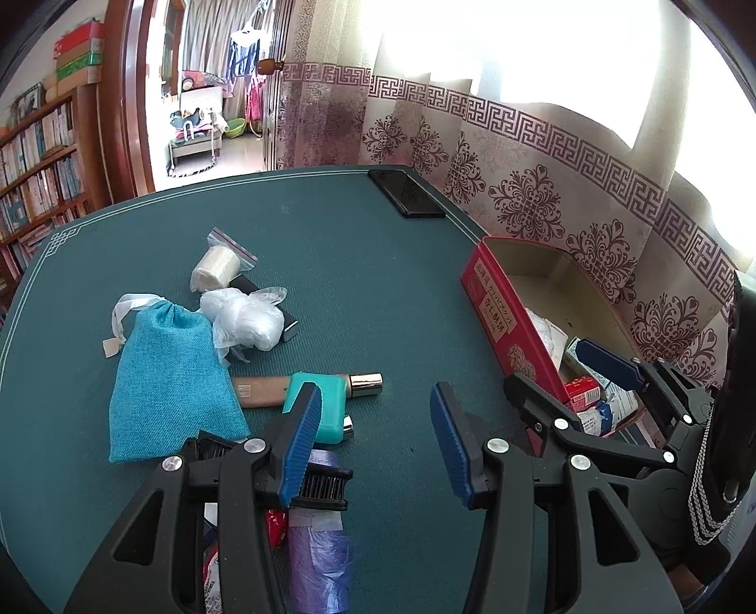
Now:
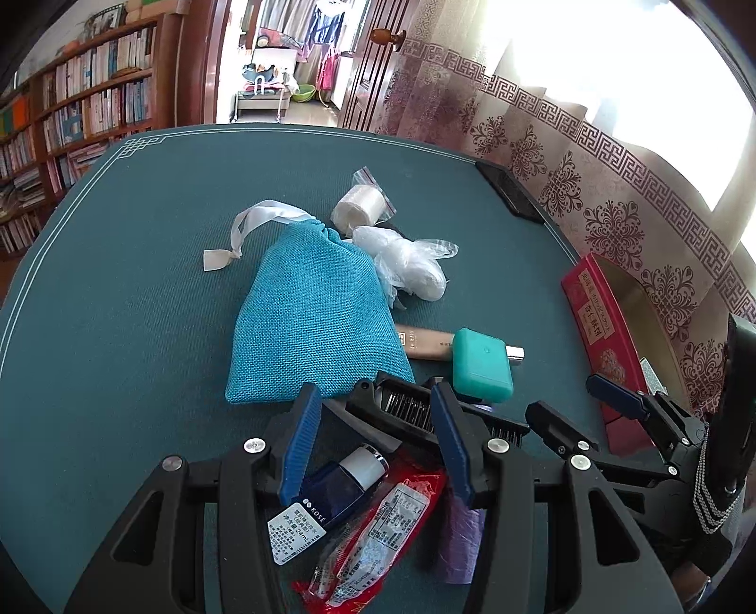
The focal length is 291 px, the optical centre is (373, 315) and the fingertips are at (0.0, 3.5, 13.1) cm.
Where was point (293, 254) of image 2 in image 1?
[134, 343]
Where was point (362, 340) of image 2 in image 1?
[192, 404]
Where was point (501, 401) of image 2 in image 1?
[333, 441]
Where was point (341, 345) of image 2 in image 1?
[174, 412]
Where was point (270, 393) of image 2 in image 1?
[134, 454]
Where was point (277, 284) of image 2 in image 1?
[127, 370]
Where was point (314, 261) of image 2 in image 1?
[148, 346]
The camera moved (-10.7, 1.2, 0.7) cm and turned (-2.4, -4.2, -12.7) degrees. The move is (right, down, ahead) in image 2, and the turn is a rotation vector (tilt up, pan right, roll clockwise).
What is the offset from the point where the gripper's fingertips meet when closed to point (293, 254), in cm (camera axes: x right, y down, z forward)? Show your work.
In image 1: (134, 343)
Lens distortion: too large to triangulate
Depth ≈ 15.3 cm
Right of the camera ≈ -4.4 cm
Down from the camera ≈ -3.4 cm
From the fingertips = (right, down, depth) − fingertips = (-4.4, -3.4, 15.3) − (0.0, 3.5, 13.1) = (-4.4, -6.9, 2.2) cm
Is that point where the fingertips would close? no
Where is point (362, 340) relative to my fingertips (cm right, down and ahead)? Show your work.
In image 1: (192, 404)
Lens distortion: too large to triangulate
Depth ≈ 15.2 cm
Right of the camera = (x − centre x) × depth ÷ focal length = (362 − 373) × 15.2 ÷ 291 = -0.6 cm
Down from the camera = (y − centre y) × depth ÷ focal length = (340 − 315) × 15.2 ÷ 291 = 1.3 cm
From the fingertips = (right, down, depth) − fingertips = (-0.6, 1.3, 15.2) − (0.0, 3.5, 13.1) = (-0.6, -2.2, 2.1) cm
Is that point where the fingertips would close? no
